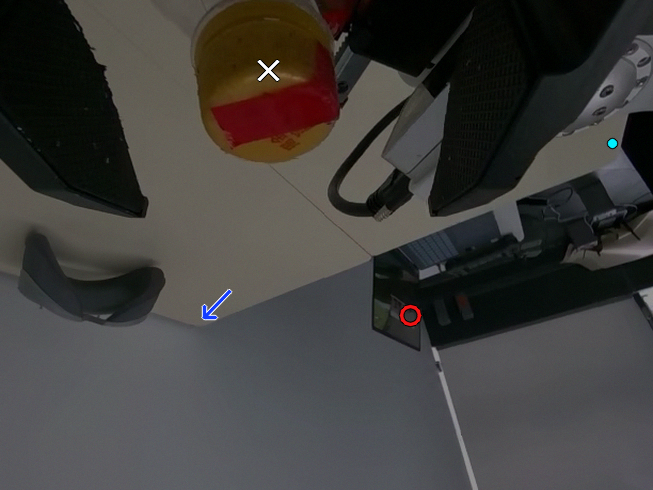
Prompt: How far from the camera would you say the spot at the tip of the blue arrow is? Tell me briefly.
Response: Looks like 82.1 cm.

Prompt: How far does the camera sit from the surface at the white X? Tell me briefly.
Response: About 9.1 cm from the camera.

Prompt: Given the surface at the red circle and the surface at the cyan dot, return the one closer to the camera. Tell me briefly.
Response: It's the surface at the cyan dot.

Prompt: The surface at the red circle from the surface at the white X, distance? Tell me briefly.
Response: Somewhere around 105.6 cm.

